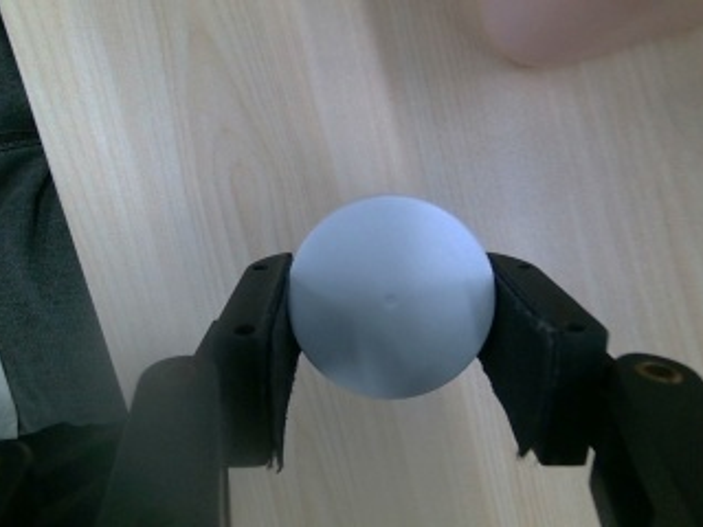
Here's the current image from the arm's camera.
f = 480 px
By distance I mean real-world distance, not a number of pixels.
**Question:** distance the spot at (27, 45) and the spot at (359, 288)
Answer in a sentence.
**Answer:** It's about 178 millimeters.

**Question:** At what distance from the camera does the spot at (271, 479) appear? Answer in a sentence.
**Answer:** Its depth is about 204 millimeters.

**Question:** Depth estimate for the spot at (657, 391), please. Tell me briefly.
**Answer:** 65 millimeters from the camera.

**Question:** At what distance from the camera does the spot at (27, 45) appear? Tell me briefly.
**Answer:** Somewhere near 179 millimeters.

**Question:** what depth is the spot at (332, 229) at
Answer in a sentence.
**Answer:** It's 91 millimeters away.

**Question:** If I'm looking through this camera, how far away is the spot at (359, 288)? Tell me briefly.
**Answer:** About 89 millimeters.

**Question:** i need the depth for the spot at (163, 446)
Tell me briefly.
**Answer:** 56 millimeters or so.

